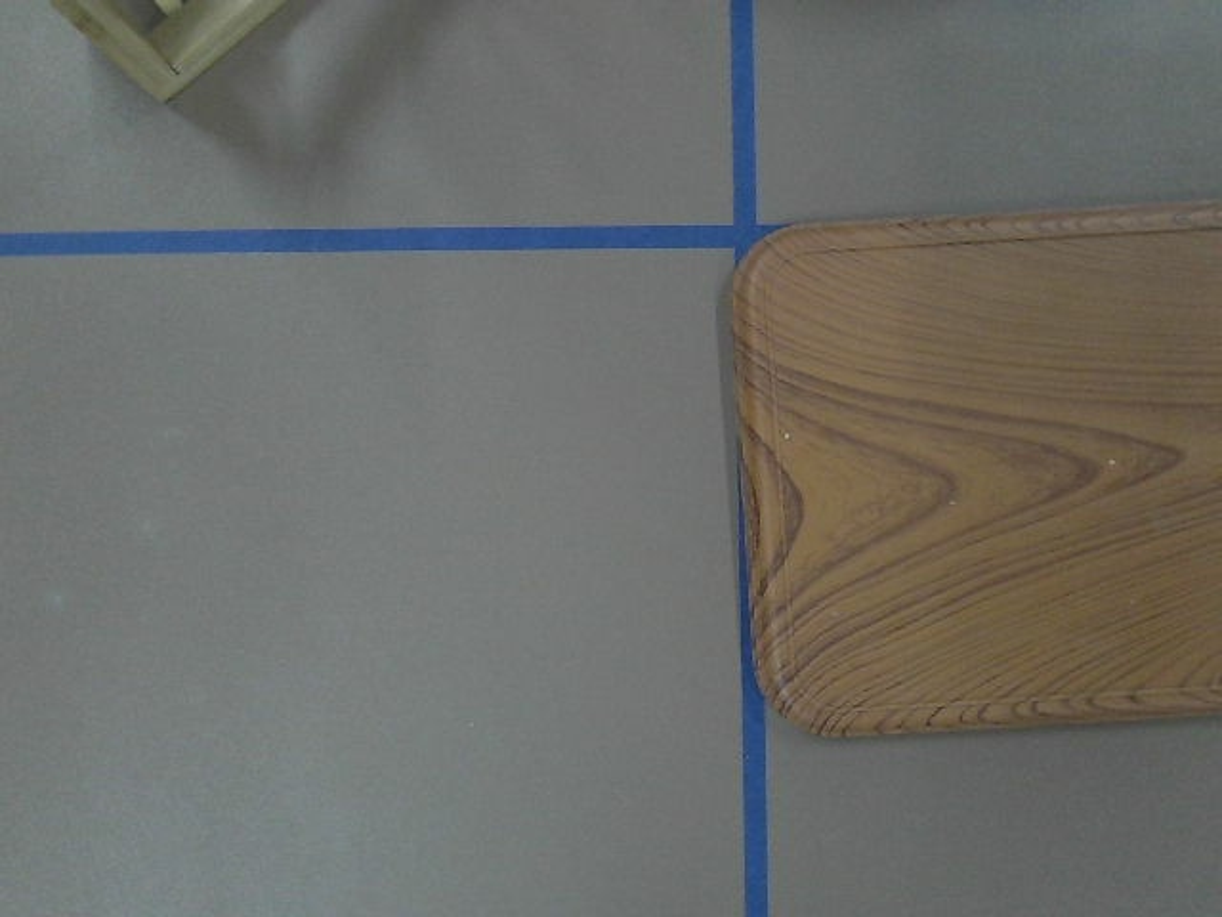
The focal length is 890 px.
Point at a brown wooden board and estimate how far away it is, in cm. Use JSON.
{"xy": [982, 400], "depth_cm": 37.3}
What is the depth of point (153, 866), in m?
0.386
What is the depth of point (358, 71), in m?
0.392
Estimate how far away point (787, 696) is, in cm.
37.3
